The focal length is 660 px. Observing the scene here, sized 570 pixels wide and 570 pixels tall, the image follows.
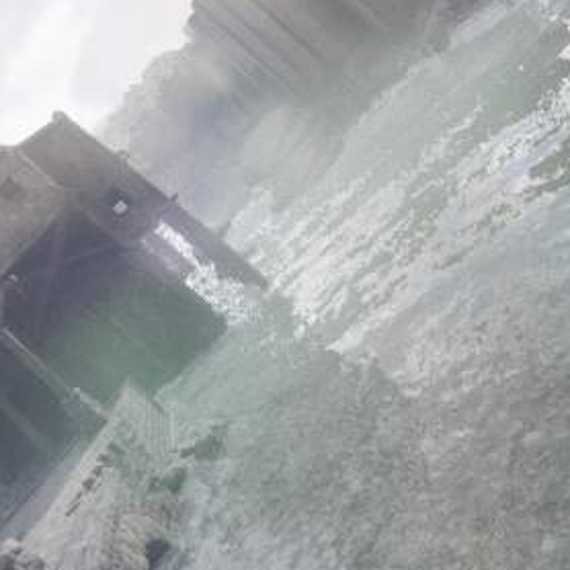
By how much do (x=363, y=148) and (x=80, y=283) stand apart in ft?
44.3

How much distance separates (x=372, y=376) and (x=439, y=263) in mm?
2945

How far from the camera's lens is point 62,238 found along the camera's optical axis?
884 inches

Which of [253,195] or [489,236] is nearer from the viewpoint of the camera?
[489,236]

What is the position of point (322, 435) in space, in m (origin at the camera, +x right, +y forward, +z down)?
(0.54, 12.20, 2.40)

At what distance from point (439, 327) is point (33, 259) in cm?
1702

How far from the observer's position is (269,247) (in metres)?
29.5

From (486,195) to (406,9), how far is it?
24.3 metres

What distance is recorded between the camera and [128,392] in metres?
19.1

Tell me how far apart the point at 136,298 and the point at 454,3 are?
63.3ft

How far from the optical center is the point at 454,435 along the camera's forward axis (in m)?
9.12

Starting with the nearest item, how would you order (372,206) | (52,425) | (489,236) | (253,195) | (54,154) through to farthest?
(489,236), (372,206), (54,154), (52,425), (253,195)

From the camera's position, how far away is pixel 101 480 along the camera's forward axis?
13.8 metres

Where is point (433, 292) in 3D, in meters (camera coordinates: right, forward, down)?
(2.69, 13.13, -0.02)

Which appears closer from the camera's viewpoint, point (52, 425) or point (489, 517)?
point (489, 517)

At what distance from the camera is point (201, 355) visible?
78.4 ft

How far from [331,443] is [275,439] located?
88.5 inches

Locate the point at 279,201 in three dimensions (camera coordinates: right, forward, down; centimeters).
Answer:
(-41, 3749, -493)

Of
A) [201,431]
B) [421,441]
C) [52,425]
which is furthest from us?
[52,425]

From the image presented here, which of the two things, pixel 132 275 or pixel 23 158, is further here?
pixel 132 275

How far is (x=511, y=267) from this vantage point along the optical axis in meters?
11.5

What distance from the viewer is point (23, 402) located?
2871 cm

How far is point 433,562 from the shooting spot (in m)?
7.96
